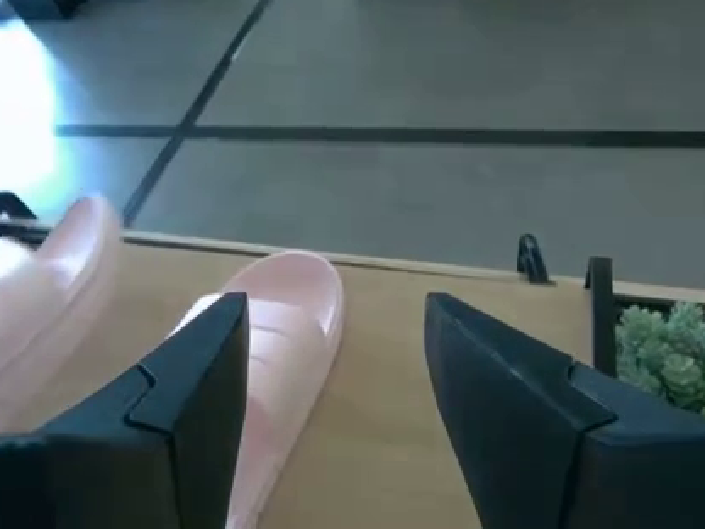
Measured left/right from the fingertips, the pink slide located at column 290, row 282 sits 1.7 centimeters to the left.
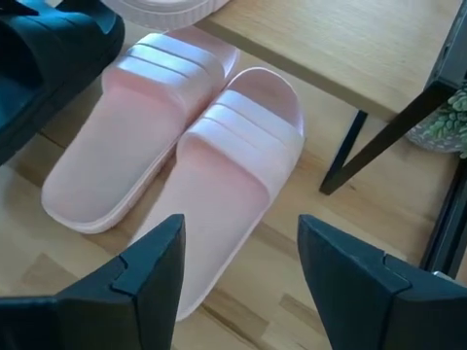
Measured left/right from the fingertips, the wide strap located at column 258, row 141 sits 2.1 centimeters to the right.
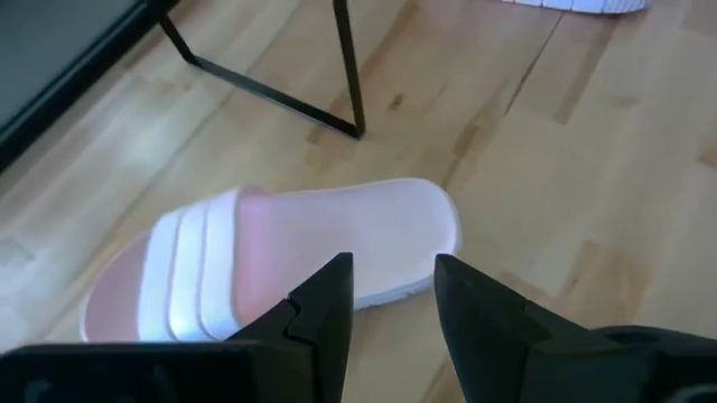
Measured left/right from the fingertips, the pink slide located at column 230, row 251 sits 8.9 centimeters to the left.
